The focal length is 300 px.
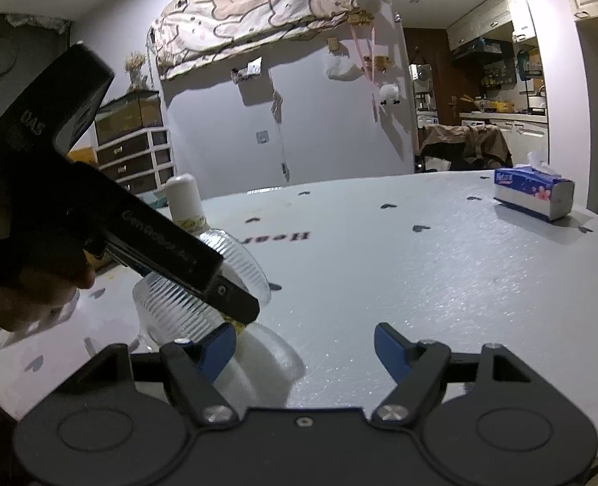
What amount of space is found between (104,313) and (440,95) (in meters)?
3.709

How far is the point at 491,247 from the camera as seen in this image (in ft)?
0.968

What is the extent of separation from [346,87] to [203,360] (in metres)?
1.317

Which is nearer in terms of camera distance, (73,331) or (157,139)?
(73,331)

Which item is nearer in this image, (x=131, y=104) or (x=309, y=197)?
(x=309, y=197)

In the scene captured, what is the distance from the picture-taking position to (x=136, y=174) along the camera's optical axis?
3.971 ft

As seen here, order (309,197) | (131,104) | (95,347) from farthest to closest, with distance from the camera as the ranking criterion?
(131,104)
(309,197)
(95,347)

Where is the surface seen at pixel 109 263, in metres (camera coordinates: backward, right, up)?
(-0.453, -0.335, -0.034)

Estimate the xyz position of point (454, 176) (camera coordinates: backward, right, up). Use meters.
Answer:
(-0.630, 0.367, 0.161)

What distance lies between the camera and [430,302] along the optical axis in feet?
0.757

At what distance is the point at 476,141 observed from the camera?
113.0 centimetres

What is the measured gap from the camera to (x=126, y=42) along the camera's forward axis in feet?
3.787

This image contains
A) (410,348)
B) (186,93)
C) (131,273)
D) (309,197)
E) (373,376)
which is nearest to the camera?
(410,348)

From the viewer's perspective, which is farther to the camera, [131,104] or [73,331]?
[131,104]

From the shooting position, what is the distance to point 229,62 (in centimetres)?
117.7

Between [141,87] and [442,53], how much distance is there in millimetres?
3217

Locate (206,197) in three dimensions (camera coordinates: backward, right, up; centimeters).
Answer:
(-145.5, -46.6, 22.9)

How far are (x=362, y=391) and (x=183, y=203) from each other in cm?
46.2

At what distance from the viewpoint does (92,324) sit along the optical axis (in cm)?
27.8

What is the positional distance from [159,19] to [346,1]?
93.1 centimetres

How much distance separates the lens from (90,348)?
236mm

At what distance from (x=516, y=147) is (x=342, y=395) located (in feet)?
8.115

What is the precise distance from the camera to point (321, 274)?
310mm
